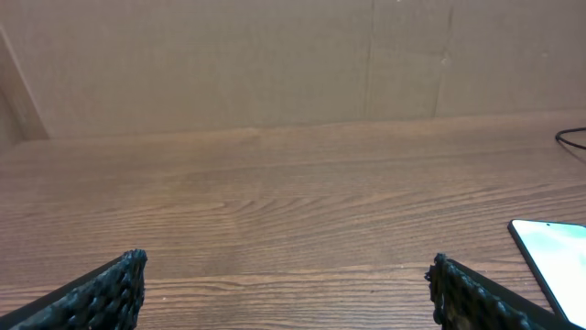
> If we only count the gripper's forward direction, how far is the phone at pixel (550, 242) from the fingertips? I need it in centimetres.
Around 16.5 centimetres.
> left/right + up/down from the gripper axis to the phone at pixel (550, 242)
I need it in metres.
Right 0.263 metres, down 0.130 metres.
